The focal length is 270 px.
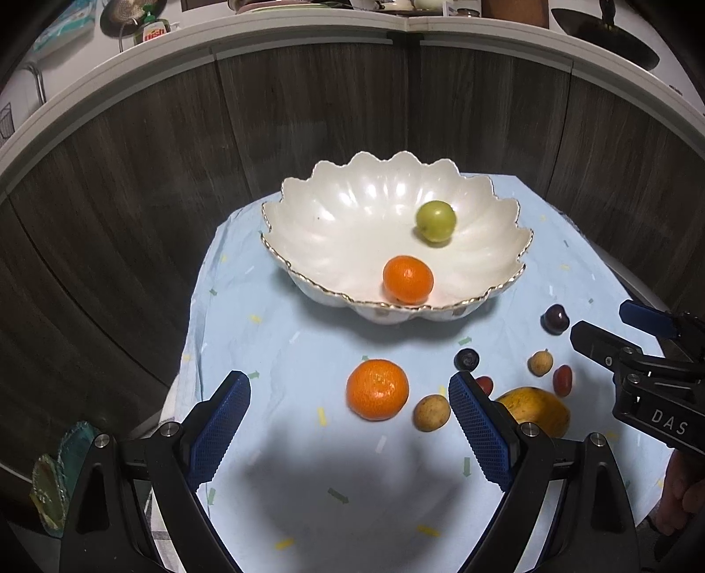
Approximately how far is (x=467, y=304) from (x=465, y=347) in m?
0.060

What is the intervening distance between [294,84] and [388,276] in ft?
1.326

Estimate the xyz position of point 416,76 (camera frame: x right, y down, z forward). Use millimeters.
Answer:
(157, -528, 465)

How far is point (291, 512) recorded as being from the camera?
0.144 metres

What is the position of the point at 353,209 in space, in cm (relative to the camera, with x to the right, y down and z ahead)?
(0.5, -12.2, 35.0)

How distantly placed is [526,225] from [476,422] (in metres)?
0.367

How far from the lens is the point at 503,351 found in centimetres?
21.6

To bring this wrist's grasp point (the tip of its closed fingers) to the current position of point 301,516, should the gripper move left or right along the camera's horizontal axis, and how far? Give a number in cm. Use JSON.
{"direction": "left", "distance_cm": 3.4}

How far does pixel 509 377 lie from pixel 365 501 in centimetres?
15.4

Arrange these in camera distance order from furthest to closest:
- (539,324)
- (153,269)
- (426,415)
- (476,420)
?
(153,269), (539,324), (426,415), (476,420)

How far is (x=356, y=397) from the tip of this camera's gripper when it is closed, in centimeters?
5.7

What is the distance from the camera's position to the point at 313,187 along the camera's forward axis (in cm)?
32.9

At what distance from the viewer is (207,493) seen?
0.483ft

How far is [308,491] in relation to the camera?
155mm

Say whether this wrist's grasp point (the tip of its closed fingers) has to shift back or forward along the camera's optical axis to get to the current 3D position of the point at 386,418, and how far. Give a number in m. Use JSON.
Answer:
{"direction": "forward", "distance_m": 0.059}

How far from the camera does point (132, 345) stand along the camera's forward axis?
429 mm

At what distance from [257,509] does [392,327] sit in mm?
192

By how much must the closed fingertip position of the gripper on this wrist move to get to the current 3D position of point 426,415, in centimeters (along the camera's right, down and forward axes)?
(5.4, 4.6, 4.1)

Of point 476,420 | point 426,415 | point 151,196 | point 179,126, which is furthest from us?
point 151,196

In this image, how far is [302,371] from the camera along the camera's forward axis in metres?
0.219

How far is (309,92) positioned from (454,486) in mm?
586

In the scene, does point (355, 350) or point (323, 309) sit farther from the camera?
point (323, 309)

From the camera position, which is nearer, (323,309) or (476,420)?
(476,420)

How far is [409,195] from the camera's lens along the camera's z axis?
1.156 feet

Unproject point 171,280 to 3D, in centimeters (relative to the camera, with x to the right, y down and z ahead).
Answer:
(-33.6, -3.6, 43.2)

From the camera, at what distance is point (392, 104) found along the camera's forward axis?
51.6 centimetres

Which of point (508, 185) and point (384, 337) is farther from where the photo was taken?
point (508, 185)
